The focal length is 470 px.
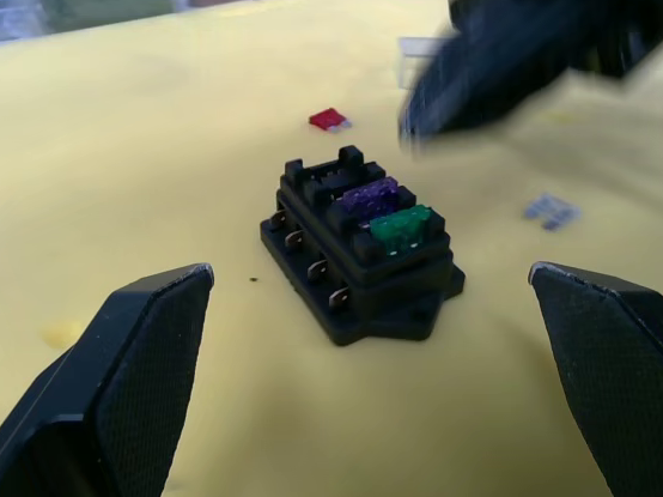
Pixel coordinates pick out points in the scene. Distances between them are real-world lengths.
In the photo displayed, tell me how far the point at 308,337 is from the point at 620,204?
0.529ft

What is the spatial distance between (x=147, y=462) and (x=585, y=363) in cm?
7.4

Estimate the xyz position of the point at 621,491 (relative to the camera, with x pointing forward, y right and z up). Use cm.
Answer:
(7.3, 4.5, -3.8)

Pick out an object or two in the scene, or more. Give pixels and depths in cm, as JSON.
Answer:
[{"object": "purple fuse", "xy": [368, 198], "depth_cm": 15.7}, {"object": "green fuse", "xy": [401, 226], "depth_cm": 14.8}, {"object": "fuse box", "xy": [360, 252], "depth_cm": 14.8}, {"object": "red fuse", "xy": [329, 119], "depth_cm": 27.1}, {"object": "pale grey fuse", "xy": [551, 207], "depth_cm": 21.4}]

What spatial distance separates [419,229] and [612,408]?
0.084 m

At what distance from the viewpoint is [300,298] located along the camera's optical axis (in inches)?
6.75

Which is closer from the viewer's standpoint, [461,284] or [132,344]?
[132,344]

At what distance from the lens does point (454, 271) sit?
169mm

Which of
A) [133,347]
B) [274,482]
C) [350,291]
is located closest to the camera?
[133,347]

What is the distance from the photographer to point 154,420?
0.070 metres

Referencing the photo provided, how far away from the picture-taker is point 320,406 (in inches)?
5.36

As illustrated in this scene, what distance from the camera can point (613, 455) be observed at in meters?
0.075

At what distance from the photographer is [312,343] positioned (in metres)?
0.156

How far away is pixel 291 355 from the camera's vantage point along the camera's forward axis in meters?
0.152

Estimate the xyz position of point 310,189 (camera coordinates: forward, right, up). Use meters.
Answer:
(0.168, -0.008, 0.021)

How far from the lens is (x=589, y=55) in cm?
14.2

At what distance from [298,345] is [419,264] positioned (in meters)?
0.047

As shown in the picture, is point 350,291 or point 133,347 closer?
point 133,347
